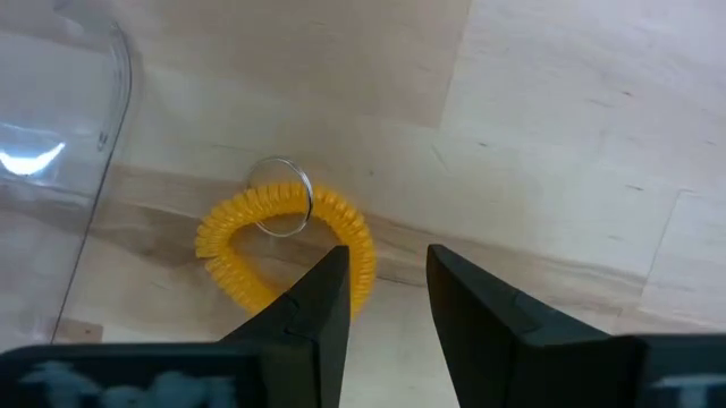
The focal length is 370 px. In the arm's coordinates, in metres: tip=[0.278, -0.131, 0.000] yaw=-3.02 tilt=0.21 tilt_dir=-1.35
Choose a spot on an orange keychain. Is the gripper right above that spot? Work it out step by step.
Orange keychain: at (284, 245)
Spot straight below the gripper: (393, 251)
Error right in the image ≈ -0.036 m
Error up in the image ≈ 0.003 m
Image right, in the arm's axes = (cos(yaw), sin(yaw)) = (cos(-3.02), sin(-3.02)) = (-0.993, -0.121)
Image up, in the arm's axes = (-sin(yaw), cos(yaw)) = (0.121, -0.993)
Move = error right × image right + error up × image up = -0.036 × (-0.993, -0.121) + 0.003 × (0.121, -0.993) = (0.036, 0.001) m
New position = tip + move = (0.278, -0.131) + (0.036, 0.001) = (0.314, -0.130) m
Length of the move = √(0.036² + 0.001²) = 0.036 m
Lined up (within 0.02 m)? 0.036 ≥ 0.02, so no
